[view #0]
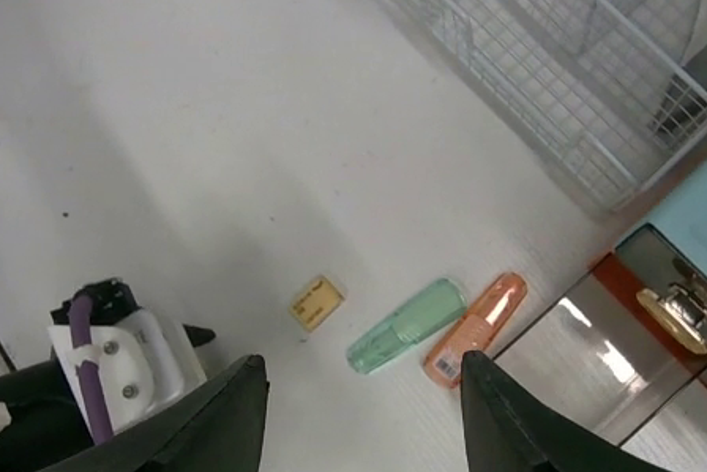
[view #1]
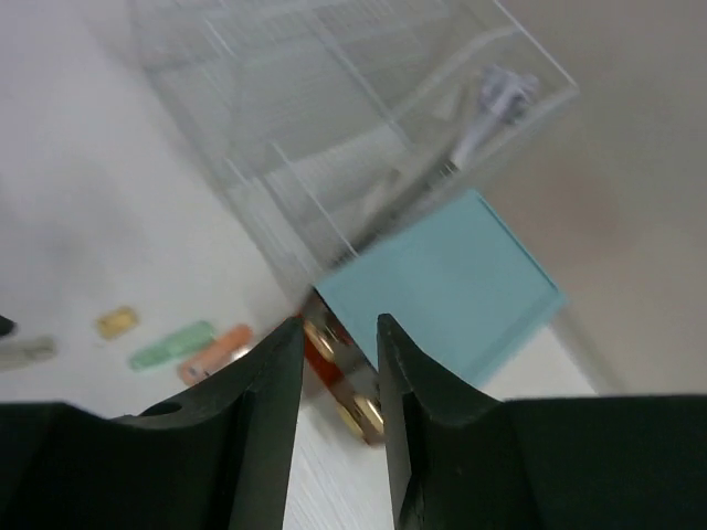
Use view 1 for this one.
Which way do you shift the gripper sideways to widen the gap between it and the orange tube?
right
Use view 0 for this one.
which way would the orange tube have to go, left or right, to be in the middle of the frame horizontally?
left
